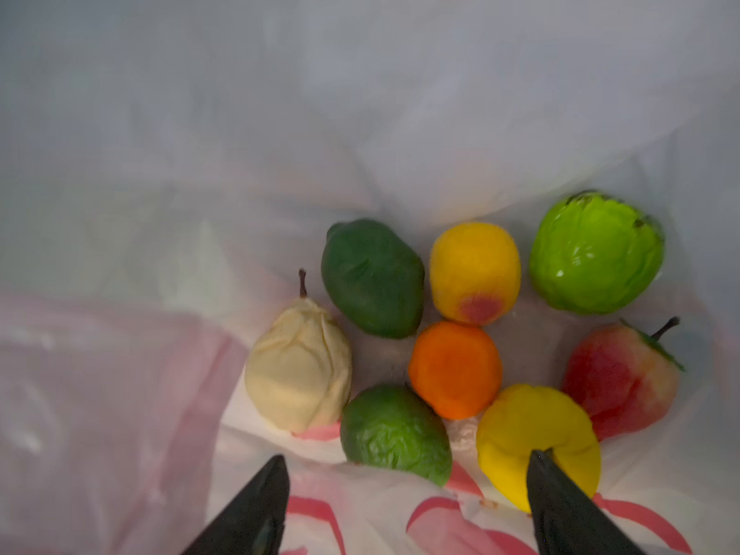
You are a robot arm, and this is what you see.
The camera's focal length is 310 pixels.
**Question:** Depth to the yellow-orange fruit @ (475,271), please. I need it in mm. Format: JSON
**Answer:** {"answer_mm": 189}

**Question:** Quick one: depth of the mid-green fruit @ (394,433)? I need it in mm. Format: JSON
**Answer:** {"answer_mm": 188}

**Question:** From this vantage point, how far off is the dark green fruit @ (371,278)? I need it in mm. Format: JSON
**Answer:** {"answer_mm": 204}

**Question:** Tell me the distance from the viewpoint to the yellow fruit @ (538,428). I need it in mm. Format: JSON
**Answer:** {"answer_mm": 165}

**Question:** Of the spot at (184,233) and the cream pear @ (297,366), which one is farther from the camera? Format: JSON
**Answer:** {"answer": "spot at (184,233)"}

**Question:** For this image, is the camera closer to the spot at (583,416) or not, when compared with the spot at (638,54)? Format: JSON
**Answer:** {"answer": true}

